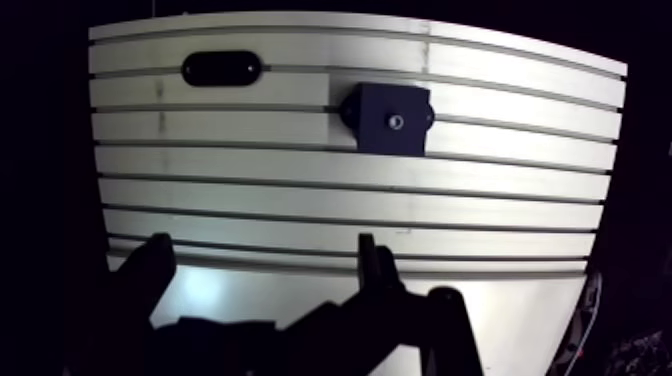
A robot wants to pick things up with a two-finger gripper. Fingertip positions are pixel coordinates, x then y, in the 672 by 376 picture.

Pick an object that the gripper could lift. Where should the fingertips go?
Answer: [[222, 42], [222, 96]]

